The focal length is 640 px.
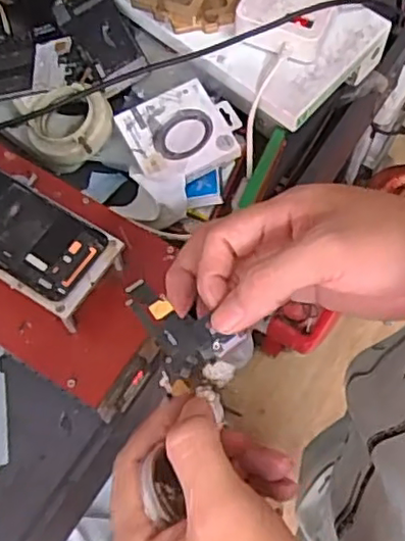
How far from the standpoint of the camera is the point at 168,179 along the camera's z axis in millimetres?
671

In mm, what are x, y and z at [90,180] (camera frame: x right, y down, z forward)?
(-128, -106, 740)

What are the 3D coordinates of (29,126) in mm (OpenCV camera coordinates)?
(-191, -162, 709)

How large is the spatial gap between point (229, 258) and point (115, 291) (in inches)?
11.16

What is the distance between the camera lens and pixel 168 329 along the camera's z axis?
12.81 inches

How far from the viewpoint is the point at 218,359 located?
12.91 inches

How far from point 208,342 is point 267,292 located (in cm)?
4.3

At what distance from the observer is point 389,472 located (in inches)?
11.78

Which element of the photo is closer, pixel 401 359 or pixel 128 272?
pixel 401 359

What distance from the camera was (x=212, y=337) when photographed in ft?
1.075

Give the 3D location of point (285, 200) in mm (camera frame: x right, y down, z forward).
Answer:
(45, -38, 338)

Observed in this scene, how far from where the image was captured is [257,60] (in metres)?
0.704

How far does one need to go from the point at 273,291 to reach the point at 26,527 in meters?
0.425

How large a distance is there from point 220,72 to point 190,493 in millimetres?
538

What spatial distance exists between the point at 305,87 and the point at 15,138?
0.333 m

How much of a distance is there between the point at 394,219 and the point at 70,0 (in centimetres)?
60.4

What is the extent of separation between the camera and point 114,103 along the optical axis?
2.419ft

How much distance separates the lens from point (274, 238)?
0.340 m

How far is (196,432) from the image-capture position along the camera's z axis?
0.948ft
